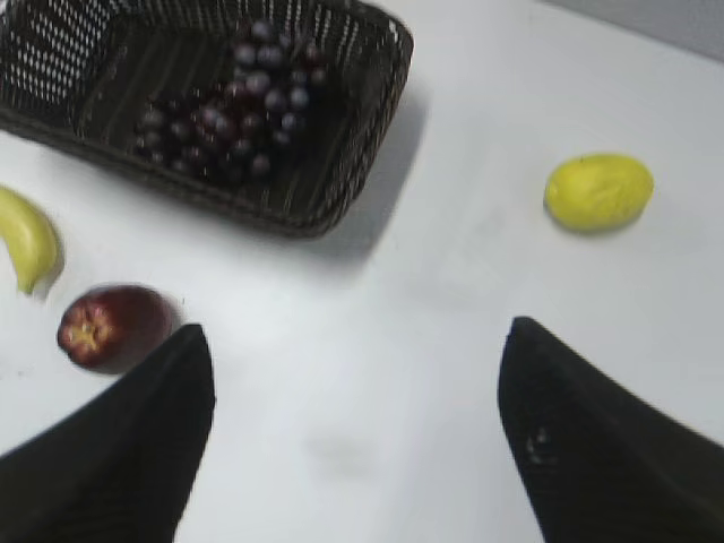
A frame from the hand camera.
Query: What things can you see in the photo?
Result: A dark basket with dark grapes in it, a yellow banana-like item at the left edge, a dark red fruit, a yellow oval fruit, and two black gripper fingers, all over a white surface.
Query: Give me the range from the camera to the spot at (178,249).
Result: 489 mm
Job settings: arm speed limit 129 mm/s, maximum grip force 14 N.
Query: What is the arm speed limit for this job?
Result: 129 mm/s
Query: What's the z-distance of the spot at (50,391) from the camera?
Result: 475 mm
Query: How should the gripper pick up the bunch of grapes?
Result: Grip it gently and lift slowly so the grapes aren't crushed or knocked loose.
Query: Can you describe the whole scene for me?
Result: A dark woven-looking basket holding dark grapes sits at the top left of a white surface. A curved yellow item and a dark red fruit lie below it, and a yellow oval fruit lies by itself on the right. Two black gripper fingers reach in from the bottom of the view.
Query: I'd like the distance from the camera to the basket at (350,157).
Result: 412 mm
